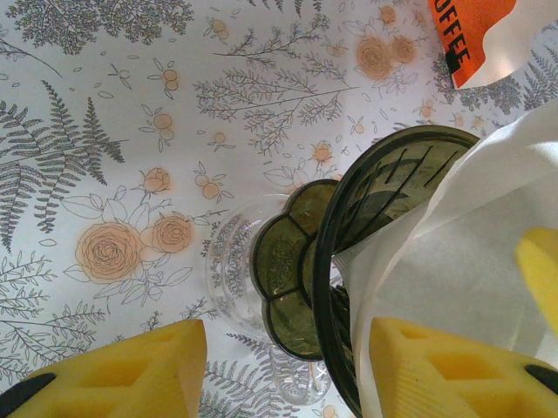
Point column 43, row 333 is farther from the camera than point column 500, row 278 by 7.6 centimetres.
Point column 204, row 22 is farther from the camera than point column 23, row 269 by 6.4 centimetres.
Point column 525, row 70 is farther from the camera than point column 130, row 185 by 19.1 centimetres.
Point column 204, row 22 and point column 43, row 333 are 25.1 centimetres apart.
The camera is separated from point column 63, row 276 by 21.4 centimetres.
